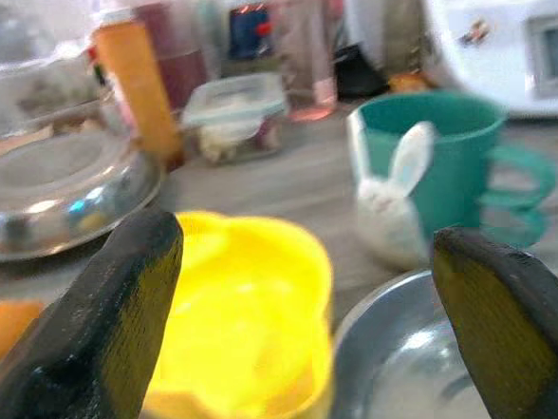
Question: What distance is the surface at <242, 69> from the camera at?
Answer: 22.7 inches.

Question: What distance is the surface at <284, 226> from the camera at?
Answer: 8.1 inches.

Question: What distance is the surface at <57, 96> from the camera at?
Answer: 22.3 inches.

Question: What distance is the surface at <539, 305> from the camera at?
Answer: 2.5 inches.

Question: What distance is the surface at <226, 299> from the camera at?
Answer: 8.6 inches.

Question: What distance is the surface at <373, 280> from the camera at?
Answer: 9.2 inches.

